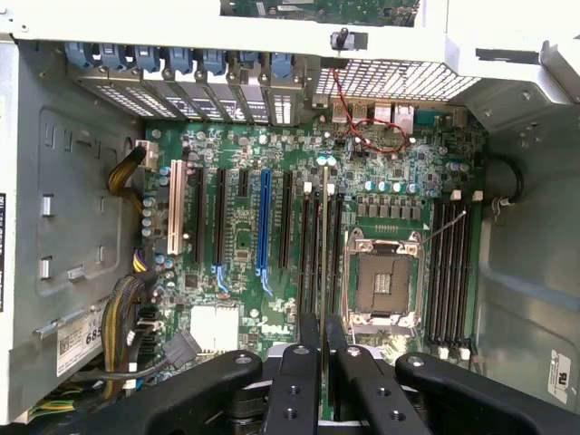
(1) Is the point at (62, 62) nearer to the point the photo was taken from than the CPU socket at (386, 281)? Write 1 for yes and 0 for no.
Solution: 1
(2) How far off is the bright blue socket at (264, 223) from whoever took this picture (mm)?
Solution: About 329 millimetres.
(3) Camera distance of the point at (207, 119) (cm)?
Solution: About 32.1 centimetres.
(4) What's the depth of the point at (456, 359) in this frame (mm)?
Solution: About 334 millimetres.
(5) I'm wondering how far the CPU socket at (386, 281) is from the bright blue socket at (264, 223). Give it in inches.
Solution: About 5.0 inches.
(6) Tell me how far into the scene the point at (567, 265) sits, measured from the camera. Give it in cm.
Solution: About 23.9 centimetres.
